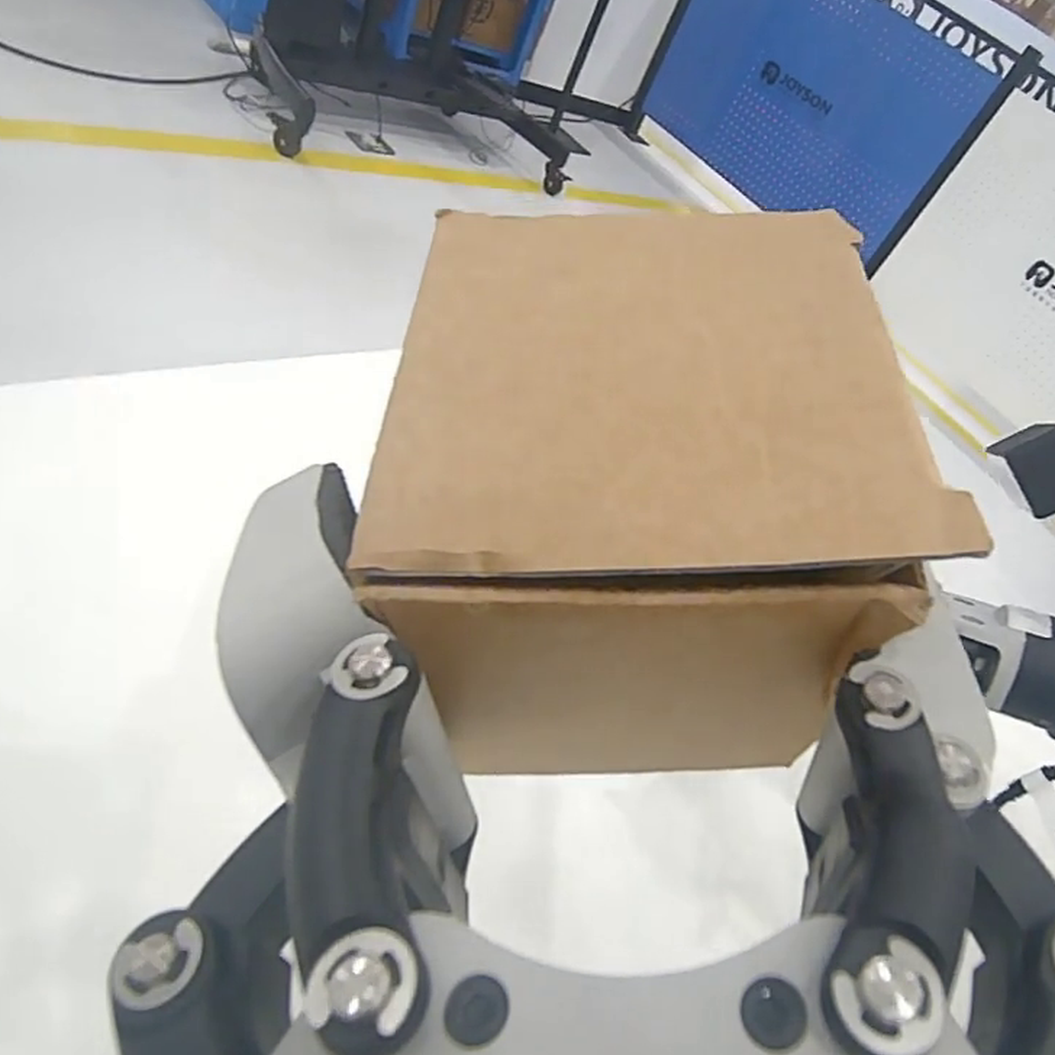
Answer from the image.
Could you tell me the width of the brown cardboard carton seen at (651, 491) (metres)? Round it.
Approximately 0.08 metres.
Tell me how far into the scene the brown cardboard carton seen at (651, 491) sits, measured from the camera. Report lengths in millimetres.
The brown cardboard carton seen at (651, 491) sits about 96 millimetres away.
